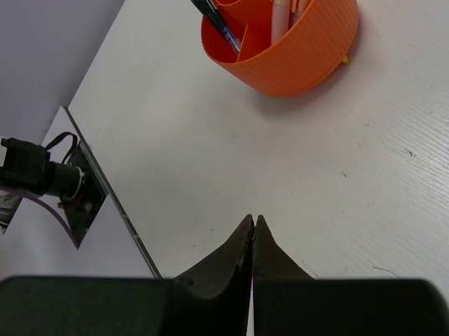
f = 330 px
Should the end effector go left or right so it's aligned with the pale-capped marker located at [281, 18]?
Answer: right
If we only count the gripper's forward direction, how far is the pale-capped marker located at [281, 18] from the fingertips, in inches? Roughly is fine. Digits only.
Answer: 8
